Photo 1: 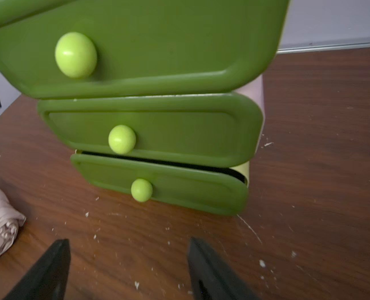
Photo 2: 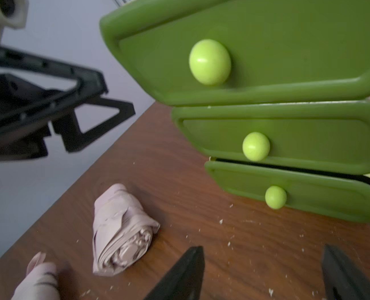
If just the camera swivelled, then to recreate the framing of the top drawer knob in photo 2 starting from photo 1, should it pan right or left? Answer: Left.
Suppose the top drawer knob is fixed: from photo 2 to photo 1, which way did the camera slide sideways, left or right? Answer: Right.
